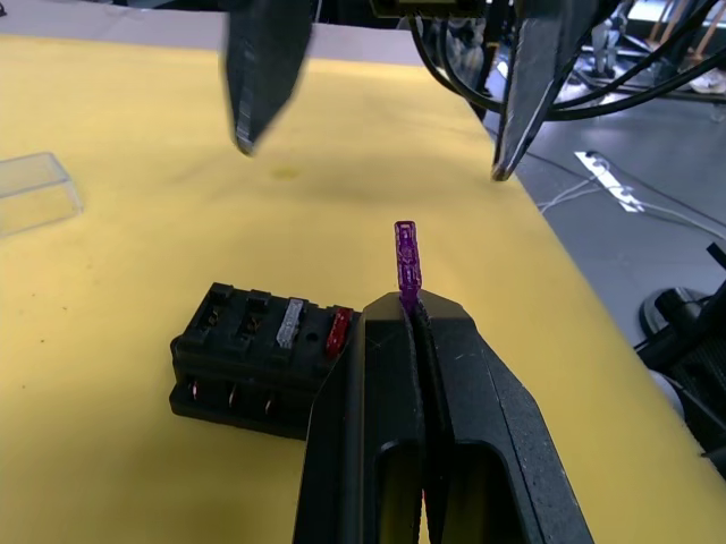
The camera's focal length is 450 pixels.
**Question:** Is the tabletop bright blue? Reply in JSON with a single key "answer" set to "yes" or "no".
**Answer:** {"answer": "no"}

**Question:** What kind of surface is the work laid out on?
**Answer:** A yellow tabletop

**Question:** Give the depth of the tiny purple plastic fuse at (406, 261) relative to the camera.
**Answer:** Depth: 104 mm.

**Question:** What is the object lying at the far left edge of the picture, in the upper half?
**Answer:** It is a clear, see-through plastic cover or box.

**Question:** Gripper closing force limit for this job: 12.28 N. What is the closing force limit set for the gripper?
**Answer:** The gripper's closing force limit is 12.28 N.

